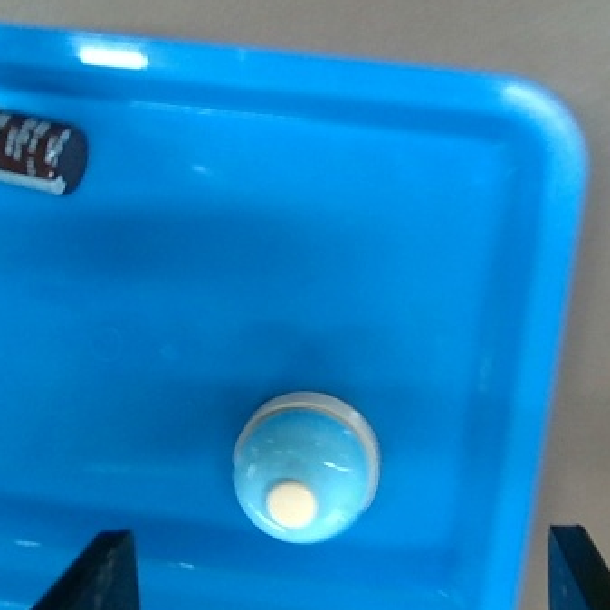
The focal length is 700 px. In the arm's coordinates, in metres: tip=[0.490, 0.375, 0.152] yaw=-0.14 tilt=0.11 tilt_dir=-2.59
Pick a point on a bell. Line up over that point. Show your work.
Bell: pixel (306, 464)
Where the gripper would land: (389, 356)
Error right in the picture: about -0.031 m
Error up in the picture: about -0.036 m
Picture right, in the arm's axes = (cos(yaw), sin(yaw)) = (cos(-0.14), sin(-0.14)) = (0.990, -0.140)
Picture up, in the arm's axes = (-sin(yaw), cos(yaw)) = (0.140, 0.990)
Move = error right * picture right + error up * picture up = -0.031 * (0.990, -0.140) + (-0.036) * (0.140, 0.990) = (-0.036, -0.031) m
New position = tip + move = (0.490, 0.375) + (-0.036, -0.031) = (0.454, 0.344) m
Distance to move = sqrt((-0.036)^2 + (-0.031)^2) = 0.048 m
Lined up already (within 0.02 m)? 0.048 >= 0.02, so no
